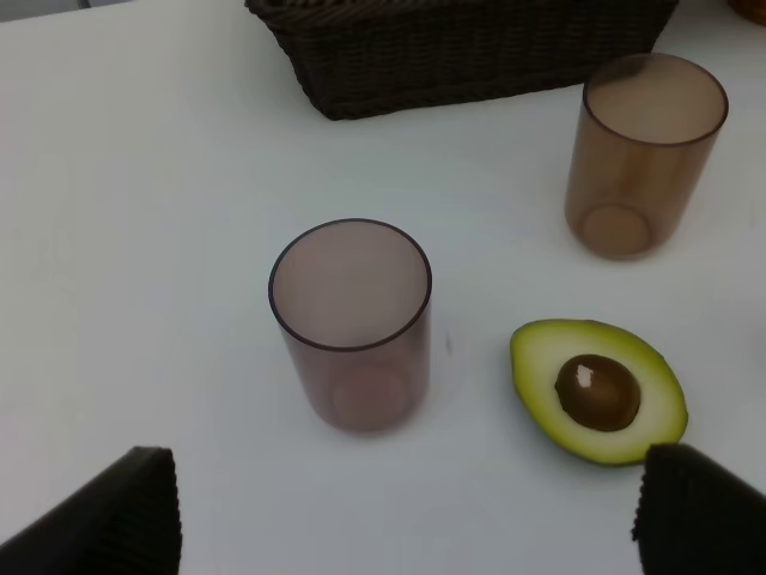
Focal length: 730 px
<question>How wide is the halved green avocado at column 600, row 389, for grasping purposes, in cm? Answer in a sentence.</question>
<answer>The span of the halved green avocado at column 600, row 389 from edge to edge is 7.6 cm.</answer>
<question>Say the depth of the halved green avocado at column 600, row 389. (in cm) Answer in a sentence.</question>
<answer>From the lens, the halved green avocado at column 600, row 389 is about 34.0 cm away.</answer>
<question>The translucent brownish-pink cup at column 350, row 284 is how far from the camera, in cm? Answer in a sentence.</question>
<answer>From the lens, the translucent brownish-pink cup at column 350, row 284 is about 37.3 cm away.</answer>
